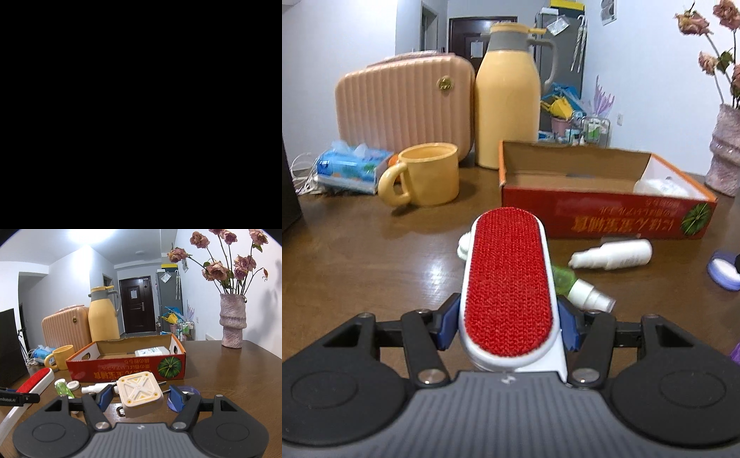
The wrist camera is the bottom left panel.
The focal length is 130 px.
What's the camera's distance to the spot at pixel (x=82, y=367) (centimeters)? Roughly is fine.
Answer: I'd estimate 34 centimeters.
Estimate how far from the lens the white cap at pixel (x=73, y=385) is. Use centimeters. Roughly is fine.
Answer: 33 centimeters or so.
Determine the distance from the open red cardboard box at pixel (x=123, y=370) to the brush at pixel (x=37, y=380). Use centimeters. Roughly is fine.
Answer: I'd say 21 centimeters.
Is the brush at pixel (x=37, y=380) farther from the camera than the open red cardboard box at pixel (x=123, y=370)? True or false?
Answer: False
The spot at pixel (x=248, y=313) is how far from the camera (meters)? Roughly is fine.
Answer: That's 0.55 meters.
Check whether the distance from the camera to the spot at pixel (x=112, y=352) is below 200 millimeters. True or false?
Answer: False
